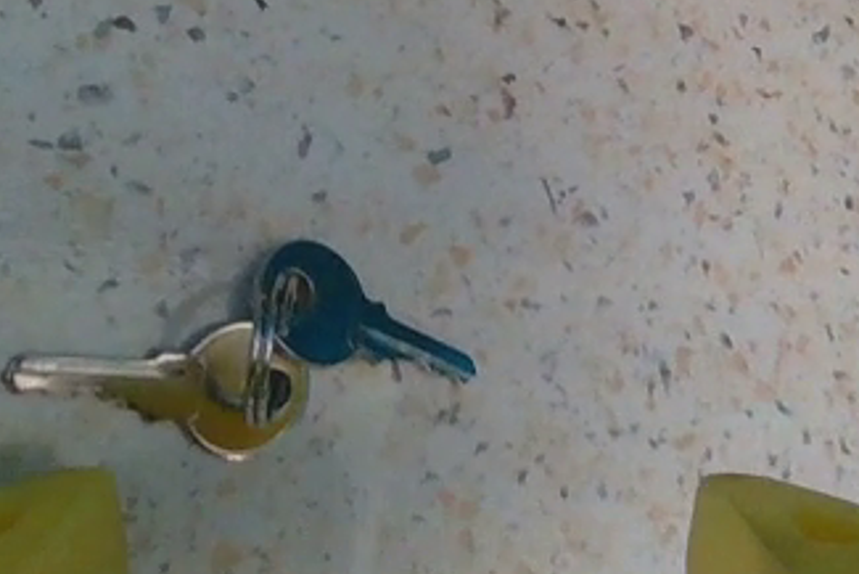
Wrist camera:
Suppose the silver blade @ (x=141, y=376) gets packed so it sits right over the blue-headed key @ (x=339, y=316). In the photo, does the silver blade @ (x=141, y=376) move left or right?

right

If a line-scan sensor read this frame column by column starting from the left edge, which would it capture first, the silver blade @ (x=141, y=376) or the blue-headed key @ (x=339, y=316)?

the silver blade

